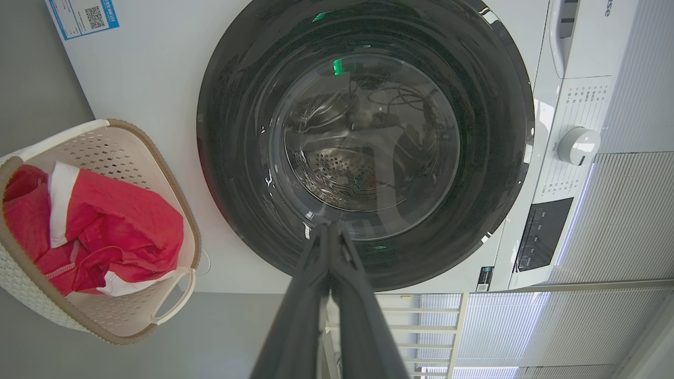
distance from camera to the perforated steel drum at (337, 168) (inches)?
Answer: 16.9
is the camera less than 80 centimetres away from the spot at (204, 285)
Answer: yep
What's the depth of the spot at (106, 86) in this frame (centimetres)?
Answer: 37.9
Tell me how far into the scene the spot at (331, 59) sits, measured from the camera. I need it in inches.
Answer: 13.5
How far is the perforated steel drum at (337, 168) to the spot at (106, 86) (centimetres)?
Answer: 38.3
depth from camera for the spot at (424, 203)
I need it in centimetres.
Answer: 40.4
